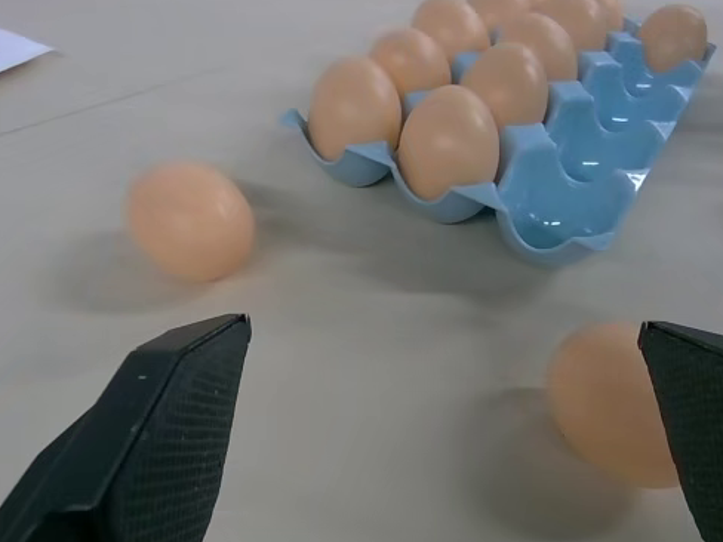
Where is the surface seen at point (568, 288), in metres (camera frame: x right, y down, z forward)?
(0.076, 0.006, 0.210)

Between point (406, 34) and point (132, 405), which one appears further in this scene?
point (406, 34)

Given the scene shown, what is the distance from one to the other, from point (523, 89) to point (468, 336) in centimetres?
11.2

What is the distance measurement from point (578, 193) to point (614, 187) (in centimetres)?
1.4

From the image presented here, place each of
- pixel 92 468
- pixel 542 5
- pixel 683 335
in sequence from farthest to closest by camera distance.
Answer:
pixel 542 5 > pixel 683 335 > pixel 92 468

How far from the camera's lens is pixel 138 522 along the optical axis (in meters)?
0.062

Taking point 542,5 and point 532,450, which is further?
point 542,5

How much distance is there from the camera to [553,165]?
22.3cm

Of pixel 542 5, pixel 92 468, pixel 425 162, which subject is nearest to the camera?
pixel 92 468

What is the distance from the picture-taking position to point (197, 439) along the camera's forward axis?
0.078m

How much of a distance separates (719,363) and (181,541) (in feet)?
0.243

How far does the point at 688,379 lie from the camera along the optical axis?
0.084 metres

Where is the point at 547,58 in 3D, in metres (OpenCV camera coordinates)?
(0.085, -0.097, 0.264)

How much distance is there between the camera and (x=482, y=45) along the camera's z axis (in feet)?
0.942

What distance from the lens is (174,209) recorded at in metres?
0.188

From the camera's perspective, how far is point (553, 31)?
268 mm

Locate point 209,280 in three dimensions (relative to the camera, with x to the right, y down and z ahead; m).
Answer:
(-0.052, 0.003, 0.204)

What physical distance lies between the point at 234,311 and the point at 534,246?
108 mm

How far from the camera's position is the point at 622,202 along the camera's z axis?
0.209m

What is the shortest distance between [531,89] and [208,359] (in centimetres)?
20.0

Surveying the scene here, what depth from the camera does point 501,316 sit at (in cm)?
19.8

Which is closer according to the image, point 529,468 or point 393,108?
point 529,468

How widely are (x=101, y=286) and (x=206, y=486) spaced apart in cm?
14.9
